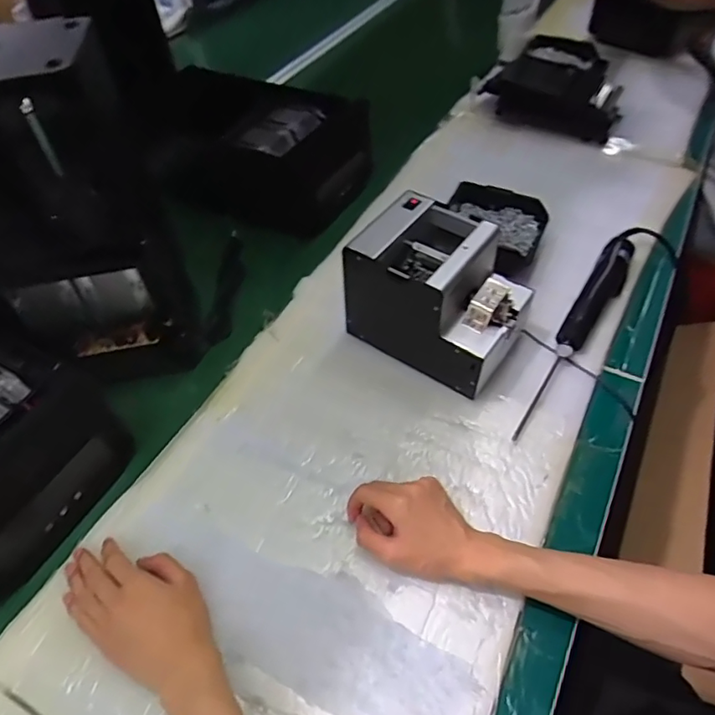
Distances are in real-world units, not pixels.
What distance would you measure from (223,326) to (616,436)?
19.12 inches

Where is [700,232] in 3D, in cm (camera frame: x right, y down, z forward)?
(72.8, -26.6, 116.1)

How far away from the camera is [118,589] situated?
0.46m

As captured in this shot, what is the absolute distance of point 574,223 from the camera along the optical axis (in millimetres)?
953

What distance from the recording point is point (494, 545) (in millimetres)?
477

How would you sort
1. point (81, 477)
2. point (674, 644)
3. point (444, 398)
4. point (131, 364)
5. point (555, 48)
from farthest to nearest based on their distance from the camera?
point (555, 48), point (131, 364), point (444, 398), point (81, 477), point (674, 644)

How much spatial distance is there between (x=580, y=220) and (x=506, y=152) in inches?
6.82

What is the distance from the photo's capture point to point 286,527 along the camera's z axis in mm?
533

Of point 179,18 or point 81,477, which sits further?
point 179,18

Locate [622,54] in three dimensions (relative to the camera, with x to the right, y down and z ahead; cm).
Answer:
(57.5, -65.8, 118.5)

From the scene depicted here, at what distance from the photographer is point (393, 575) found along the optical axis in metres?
0.50

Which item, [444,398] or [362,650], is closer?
[362,650]

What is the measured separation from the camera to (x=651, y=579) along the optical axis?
16.89 inches

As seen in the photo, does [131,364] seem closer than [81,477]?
No

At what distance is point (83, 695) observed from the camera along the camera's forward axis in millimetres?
441

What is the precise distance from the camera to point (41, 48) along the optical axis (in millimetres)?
451

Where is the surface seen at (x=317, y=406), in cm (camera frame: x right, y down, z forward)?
(-4.5, 5.5, 61.7)

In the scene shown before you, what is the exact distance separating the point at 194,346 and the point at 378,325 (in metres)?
0.24

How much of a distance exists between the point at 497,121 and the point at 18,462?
914 mm

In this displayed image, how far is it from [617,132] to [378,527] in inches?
34.08

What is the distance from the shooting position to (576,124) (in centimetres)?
95.2

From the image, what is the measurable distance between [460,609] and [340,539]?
124mm

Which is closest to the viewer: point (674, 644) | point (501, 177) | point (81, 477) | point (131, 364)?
point (674, 644)
